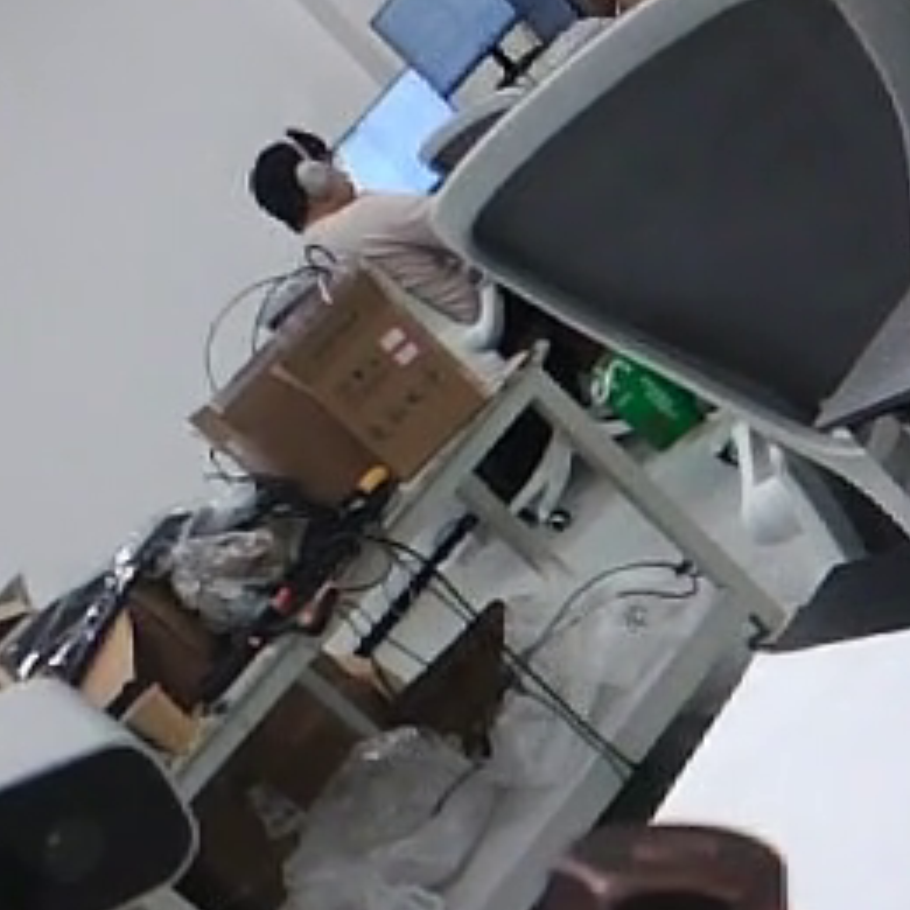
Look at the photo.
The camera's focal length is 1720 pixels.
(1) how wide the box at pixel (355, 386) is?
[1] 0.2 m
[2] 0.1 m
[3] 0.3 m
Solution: [3] 0.3 m
